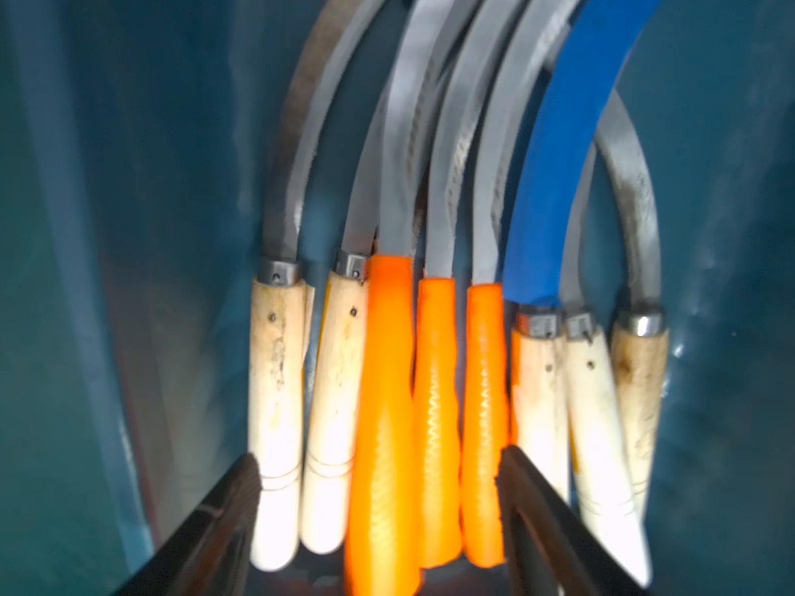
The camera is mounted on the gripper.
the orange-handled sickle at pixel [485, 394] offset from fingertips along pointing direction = 4.6 centimetres
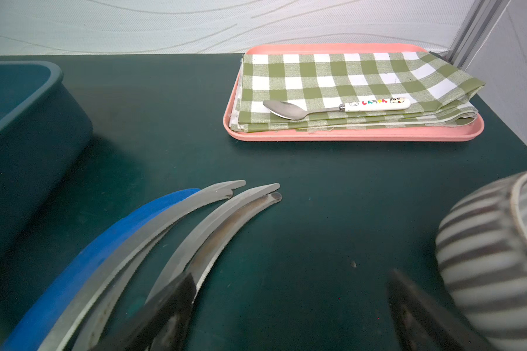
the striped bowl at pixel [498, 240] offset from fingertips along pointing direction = 1.4 centimetres
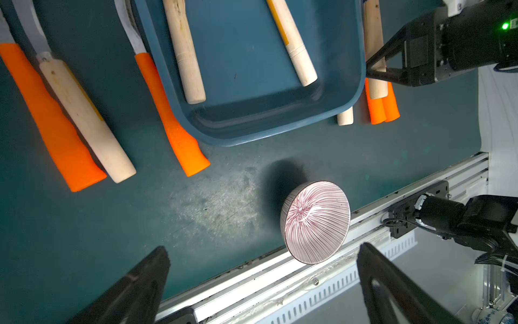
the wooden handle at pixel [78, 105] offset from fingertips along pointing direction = 12.2 centimetres
